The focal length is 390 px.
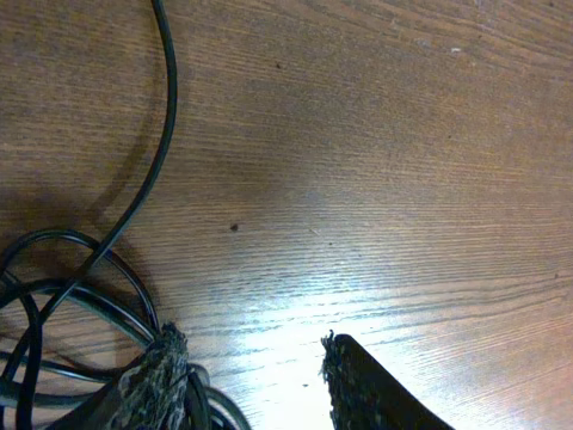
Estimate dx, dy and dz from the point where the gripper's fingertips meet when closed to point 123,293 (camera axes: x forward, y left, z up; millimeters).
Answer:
(59, 60, 2)

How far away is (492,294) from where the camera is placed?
0.29 meters

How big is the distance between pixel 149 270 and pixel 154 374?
0.09 metres

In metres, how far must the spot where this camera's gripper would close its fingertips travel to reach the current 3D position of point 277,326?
0.10

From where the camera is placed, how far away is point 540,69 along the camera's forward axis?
26.5 cm

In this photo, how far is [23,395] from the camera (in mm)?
130

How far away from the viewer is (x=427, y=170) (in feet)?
0.75

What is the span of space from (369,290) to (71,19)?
0.623 feet

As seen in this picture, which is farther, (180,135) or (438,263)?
(438,263)

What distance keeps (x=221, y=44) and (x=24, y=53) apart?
0.07 m

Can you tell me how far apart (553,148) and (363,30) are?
19.4 centimetres

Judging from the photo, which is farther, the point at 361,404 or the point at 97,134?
the point at 97,134

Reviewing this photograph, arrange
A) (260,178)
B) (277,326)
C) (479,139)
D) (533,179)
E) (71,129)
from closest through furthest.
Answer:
(71,129)
(260,178)
(277,326)
(479,139)
(533,179)

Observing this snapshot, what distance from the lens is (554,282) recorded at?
33.4 cm

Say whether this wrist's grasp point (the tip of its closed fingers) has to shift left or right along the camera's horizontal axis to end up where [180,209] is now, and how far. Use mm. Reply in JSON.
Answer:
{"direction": "left", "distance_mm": 38}

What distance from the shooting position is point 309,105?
7.12 inches

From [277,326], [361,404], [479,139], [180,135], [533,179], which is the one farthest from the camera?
[533,179]

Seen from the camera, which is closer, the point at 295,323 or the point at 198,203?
the point at 198,203

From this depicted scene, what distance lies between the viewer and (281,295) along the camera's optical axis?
0.635 ft

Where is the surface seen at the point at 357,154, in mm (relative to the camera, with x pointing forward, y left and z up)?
(200, -36, 31)

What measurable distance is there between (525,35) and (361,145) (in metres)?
0.14

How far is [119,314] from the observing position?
153mm

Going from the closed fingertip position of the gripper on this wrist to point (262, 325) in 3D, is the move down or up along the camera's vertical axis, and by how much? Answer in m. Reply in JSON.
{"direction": "down", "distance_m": 0.021}

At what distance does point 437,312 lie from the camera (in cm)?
26.1

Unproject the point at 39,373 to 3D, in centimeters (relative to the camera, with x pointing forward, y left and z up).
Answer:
(14.3, 9.5, -6.1)

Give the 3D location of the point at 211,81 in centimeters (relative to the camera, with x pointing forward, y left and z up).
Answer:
(15.5, 3.0, 5.4)

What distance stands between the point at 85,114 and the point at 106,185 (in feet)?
0.09
